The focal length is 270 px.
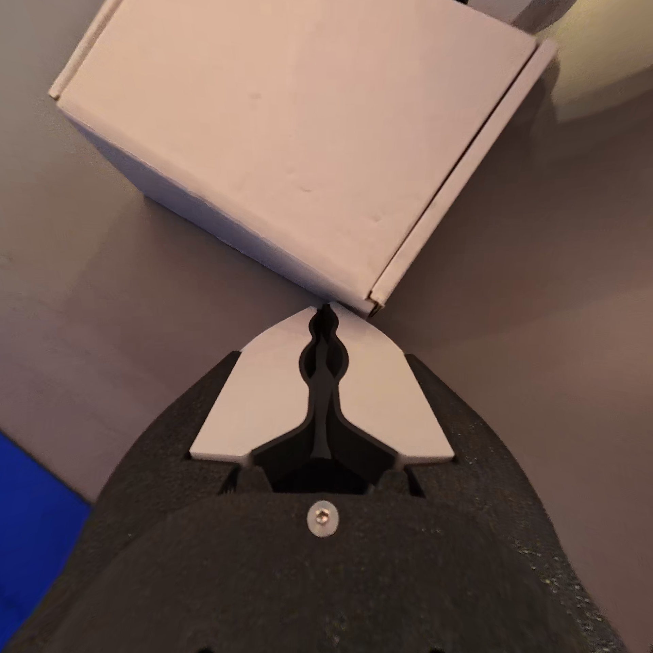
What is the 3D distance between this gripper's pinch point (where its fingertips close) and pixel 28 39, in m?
0.259

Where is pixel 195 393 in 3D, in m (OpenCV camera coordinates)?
(-0.038, 0.019, 0.079)

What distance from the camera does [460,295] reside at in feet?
0.466

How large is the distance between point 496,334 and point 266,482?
0.132 metres

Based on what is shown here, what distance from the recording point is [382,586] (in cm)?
4.2

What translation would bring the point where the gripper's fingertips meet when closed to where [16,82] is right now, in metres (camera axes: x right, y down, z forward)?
(-0.196, -0.147, 0.030)

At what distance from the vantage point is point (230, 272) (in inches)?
6.11

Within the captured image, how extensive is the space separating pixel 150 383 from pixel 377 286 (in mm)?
142

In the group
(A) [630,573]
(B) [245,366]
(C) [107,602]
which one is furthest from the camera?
(A) [630,573]

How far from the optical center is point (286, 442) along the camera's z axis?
0.219 feet

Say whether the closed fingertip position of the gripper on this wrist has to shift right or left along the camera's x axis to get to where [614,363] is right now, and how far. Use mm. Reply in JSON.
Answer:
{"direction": "right", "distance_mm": 141}

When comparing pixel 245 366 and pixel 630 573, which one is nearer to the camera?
pixel 245 366

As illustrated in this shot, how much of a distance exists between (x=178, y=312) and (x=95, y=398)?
7.1 centimetres

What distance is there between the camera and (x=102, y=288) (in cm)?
16.3

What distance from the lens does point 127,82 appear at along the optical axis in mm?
102

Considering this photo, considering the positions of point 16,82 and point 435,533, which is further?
point 16,82

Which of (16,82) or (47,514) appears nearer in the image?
(47,514)

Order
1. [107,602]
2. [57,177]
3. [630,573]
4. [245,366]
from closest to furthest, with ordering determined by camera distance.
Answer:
[107,602] < [245,366] < [630,573] < [57,177]

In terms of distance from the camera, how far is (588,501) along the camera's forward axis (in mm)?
132

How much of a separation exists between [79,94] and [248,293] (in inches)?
3.89

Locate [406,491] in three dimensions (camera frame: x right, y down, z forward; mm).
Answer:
(17, 34, 57)

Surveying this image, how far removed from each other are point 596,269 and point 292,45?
16.7 centimetres

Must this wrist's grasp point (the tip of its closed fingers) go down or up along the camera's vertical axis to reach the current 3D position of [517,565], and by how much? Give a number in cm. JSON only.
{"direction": "down", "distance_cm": 4.7}

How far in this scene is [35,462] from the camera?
0.159m

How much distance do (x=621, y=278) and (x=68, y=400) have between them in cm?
30.6

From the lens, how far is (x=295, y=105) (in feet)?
0.319

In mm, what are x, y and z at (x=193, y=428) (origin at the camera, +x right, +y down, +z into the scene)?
(-33, 26, 69)
